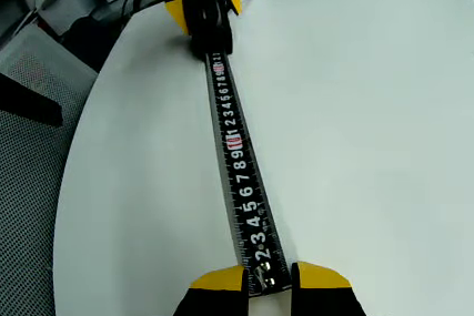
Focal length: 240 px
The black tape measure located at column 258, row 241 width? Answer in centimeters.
2.4 cm.
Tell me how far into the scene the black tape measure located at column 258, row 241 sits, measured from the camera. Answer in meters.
0.125 m.
